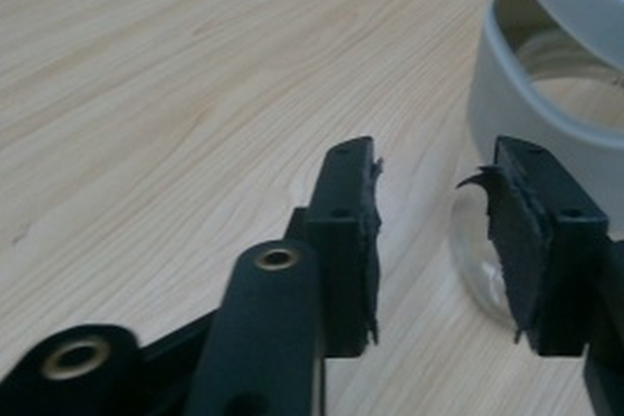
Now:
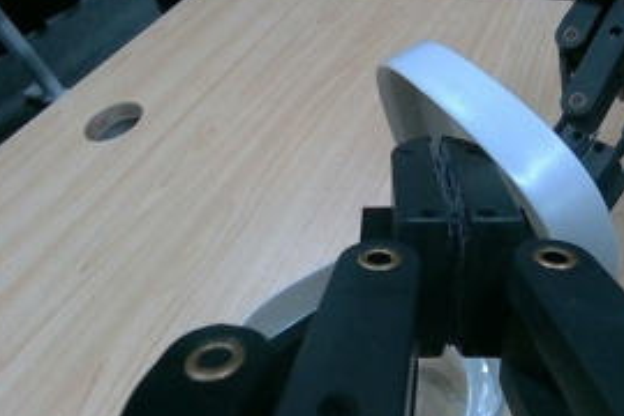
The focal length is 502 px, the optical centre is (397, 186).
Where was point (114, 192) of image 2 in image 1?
out of view
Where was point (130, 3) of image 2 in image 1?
out of view
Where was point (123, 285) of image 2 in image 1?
[237, 54]
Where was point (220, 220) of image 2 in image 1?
[343, 26]
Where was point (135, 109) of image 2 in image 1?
out of view
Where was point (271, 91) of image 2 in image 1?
out of view
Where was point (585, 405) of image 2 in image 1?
on the gripper
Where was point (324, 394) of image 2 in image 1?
on the gripper
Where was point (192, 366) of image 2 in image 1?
on the gripper
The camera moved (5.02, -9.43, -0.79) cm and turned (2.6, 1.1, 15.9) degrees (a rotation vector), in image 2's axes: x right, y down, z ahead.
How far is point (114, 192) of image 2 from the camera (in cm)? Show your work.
In image 1: out of view, so can't triangulate
Depth by eye ≈ 35.5 cm
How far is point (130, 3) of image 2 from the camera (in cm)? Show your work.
In image 1: out of view, so can't triangulate
Depth by eye ≈ 181.4 cm
